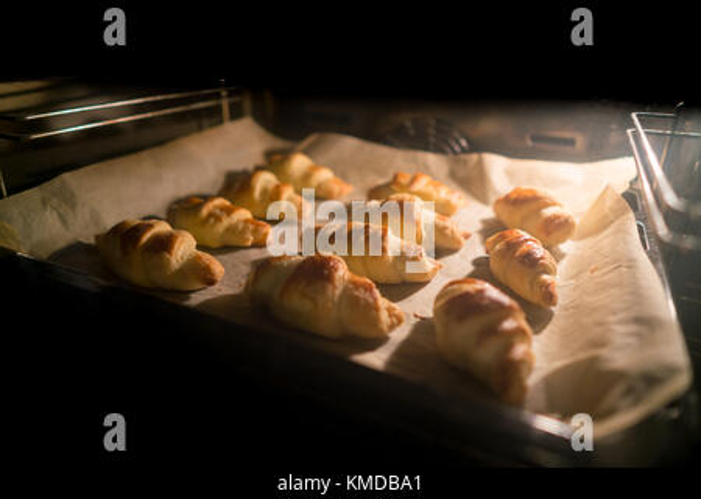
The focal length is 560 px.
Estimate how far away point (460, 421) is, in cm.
24.2
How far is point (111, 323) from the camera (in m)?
0.325
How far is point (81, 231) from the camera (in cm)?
43.6
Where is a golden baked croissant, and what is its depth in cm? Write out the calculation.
Position in the image: (321, 297)
Opposite edges: (250, 275), (402, 322)
Size in pixels = sqrt((402 - 250)**2 + (322 - 275)**2) = 159 px
Real size ~ 9.5 cm
Depth = focal length * real size / size in pixels = 560 * 9.5 / 159 = 33.5 cm
